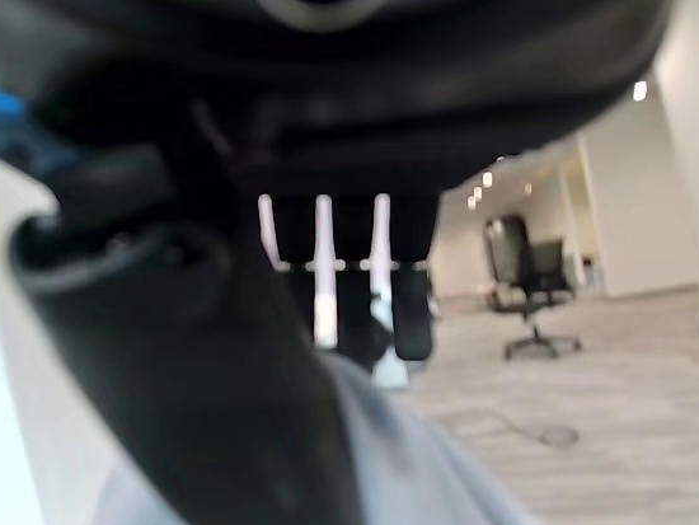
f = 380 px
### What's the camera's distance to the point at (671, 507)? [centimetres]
98.1 cm

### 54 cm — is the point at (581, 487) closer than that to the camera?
No

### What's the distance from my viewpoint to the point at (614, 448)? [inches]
52.1 in

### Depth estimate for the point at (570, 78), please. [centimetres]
5.3 cm

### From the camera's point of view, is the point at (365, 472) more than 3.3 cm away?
Yes

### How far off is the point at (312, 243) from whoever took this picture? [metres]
0.115 m

